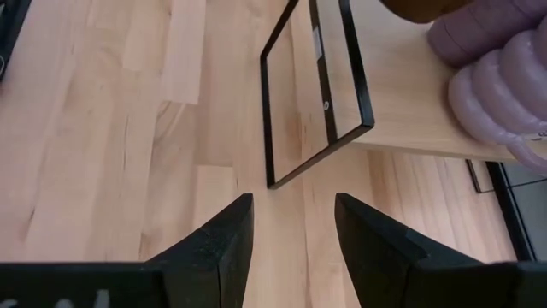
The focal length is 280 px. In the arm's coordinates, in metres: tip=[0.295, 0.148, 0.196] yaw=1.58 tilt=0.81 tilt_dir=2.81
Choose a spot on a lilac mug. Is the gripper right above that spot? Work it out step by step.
Lilac mug: at (498, 86)
Where the gripper would land: (216, 243)
Gap right in the picture ≈ 0.204 m
Gap up in the picture ≈ 0.119 m
Picture right, in the arm's axes = (cos(yaw), sin(yaw)) = (cos(1.58), sin(1.58)) = (-0.009, 1.000)
Picture up, in the arm's axes = (-sin(yaw), cos(yaw)) = (-1.000, -0.009)
Move = gap right × picture right + gap up × picture up = 0.204 × (-0.009, 1.000) + 0.119 × (-1.000, -0.009) = (-0.121, 0.203) m
New position = tip + move = (0.295, 0.148) + (-0.121, 0.203) = (0.174, 0.351) m
Length of the move = √((-0.121)² + 0.203²) = 0.236 m
Lined up (within 0.02 m)? 0.236 ≥ 0.02, so no
